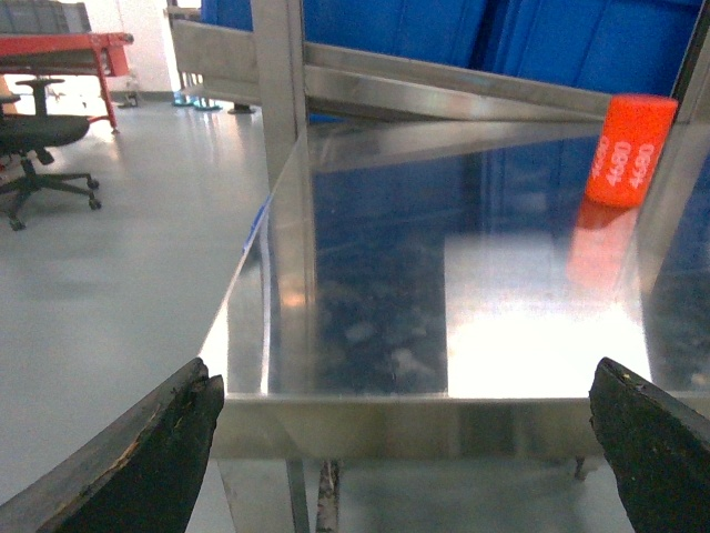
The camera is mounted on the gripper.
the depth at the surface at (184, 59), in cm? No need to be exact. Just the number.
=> 66
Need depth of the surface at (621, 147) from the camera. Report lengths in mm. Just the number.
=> 355
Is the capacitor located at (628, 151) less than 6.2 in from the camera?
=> No
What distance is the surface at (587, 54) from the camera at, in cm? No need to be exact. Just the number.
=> 70
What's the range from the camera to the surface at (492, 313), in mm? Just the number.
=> 243
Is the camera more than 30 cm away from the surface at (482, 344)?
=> No
